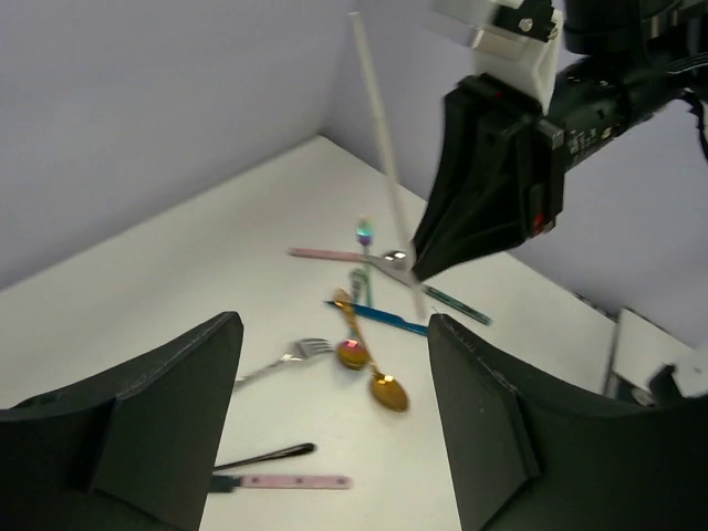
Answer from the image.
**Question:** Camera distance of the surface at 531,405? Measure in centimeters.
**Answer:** 6.9cm

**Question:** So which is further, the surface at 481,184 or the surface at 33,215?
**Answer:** the surface at 33,215

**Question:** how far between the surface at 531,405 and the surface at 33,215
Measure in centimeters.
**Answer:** 59.0cm

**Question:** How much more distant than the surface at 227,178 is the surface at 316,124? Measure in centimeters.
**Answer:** 16.6cm

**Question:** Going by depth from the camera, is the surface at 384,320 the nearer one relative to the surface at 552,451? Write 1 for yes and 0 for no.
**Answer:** 0

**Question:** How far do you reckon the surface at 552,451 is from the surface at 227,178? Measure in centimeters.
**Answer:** 77.1cm

